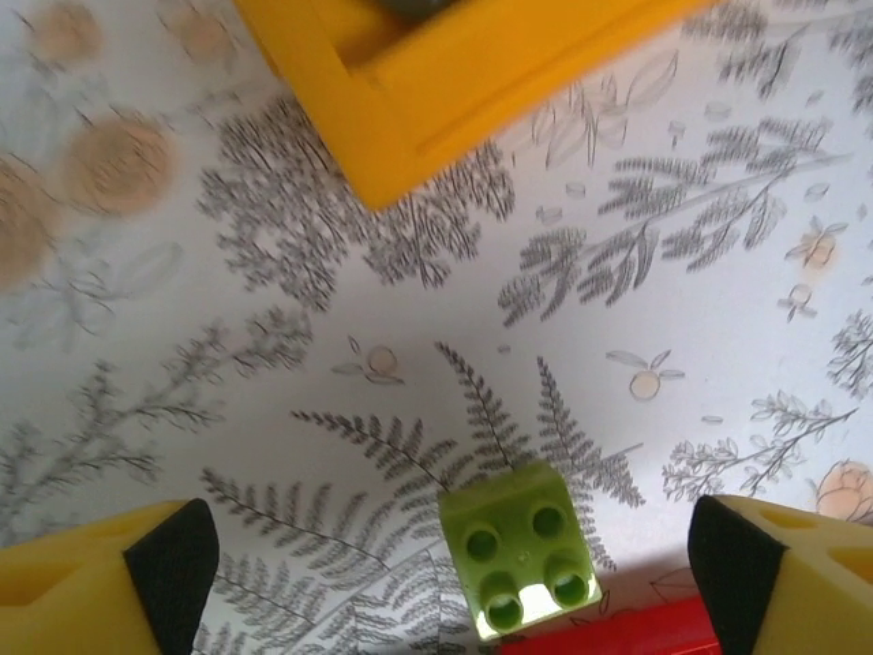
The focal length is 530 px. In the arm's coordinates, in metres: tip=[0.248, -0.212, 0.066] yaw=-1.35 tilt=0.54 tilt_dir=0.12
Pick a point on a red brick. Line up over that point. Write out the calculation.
Red brick: pixel (615, 635)
Going straight down, the gripper lands at: (439, 469)
Error right in the picture ≈ 0.044 m
Error up in the picture ≈ -0.042 m
Picture right, in the arm's axes = (cos(yaw), sin(yaw)) = (cos(-1.35), sin(-1.35)) = (0.219, -0.976)
Picture up, in the arm's axes = (-sin(yaw), cos(yaw)) = (0.976, 0.219)
Move = error right * picture right + error up * picture up = 0.044 * (0.219, -0.976) + (-0.042) * (0.976, 0.219) = (-0.031, -0.052) m
Target = tip + move = (0.248, -0.212) + (-0.031, -0.052) = (0.217, -0.264) m
Distance to move = sqrt((-0.031)^2 + (-0.052)^2) = 0.061 m
Lined up already (within 0.02 m)? 0.061 >= 0.02, so no
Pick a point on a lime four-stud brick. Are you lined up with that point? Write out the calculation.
Lime four-stud brick: pixel (519, 566)
Going straight down, the gripper lands at: (439, 469)
Error right in the picture ≈ 0.017 m
Error up in the picture ≈ -0.019 m
Picture right, in the arm's axes = (cos(yaw), sin(yaw)) = (cos(-1.35), sin(-1.35)) = (0.219, -0.976)
Picture up, in the arm's axes = (-sin(yaw), cos(yaw)) = (0.976, 0.219)
Move = error right * picture right + error up * picture up = 0.017 * (0.219, -0.976) + (-0.019) * (0.976, 0.219) = (-0.015, -0.021) m
Target = tip + move = (0.248, -0.212) + (-0.015, -0.021) = (0.233, -0.233) m
Distance to move = sqrt((-0.015)^2 + (-0.021)^2) = 0.026 m
Lined up (within 0.02 m)? 0.026 >= 0.02, so no
